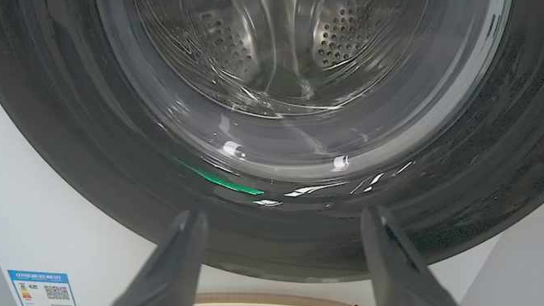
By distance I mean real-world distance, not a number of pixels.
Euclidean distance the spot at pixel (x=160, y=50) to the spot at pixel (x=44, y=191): 18.1 cm
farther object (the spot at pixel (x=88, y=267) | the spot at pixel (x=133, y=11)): the spot at pixel (x=88, y=267)
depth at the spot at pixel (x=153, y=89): 36.7 cm
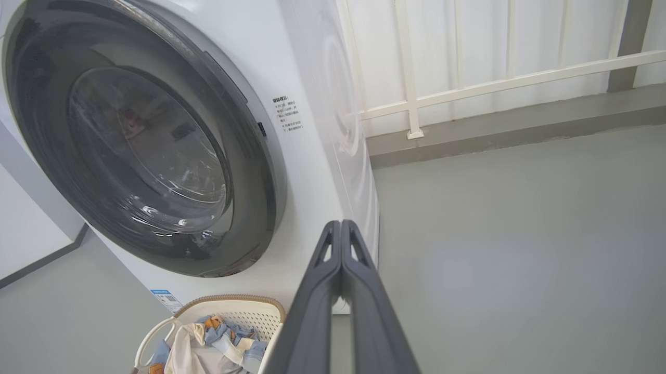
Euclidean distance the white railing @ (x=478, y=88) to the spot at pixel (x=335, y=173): 93.0 cm
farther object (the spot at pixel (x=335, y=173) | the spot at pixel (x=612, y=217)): the spot at pixel (x=612, y=217)
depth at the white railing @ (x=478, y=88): 101.4 cm
